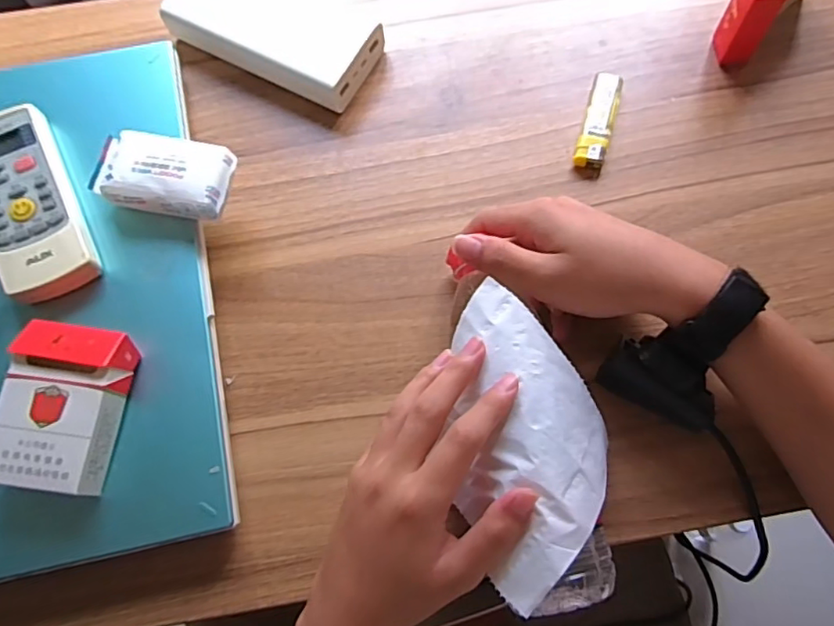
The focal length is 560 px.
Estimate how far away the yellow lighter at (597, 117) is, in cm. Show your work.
Endpoints: (611, 73), (584, 172)
Actual size ≈ 7.6 cm
Apparent size = √((611 − 584)² + (172 − 73)²) = 103 px
Depth = focal length × actual size / apparent size = 560 × 7.6 / 103 = 41.3 cm
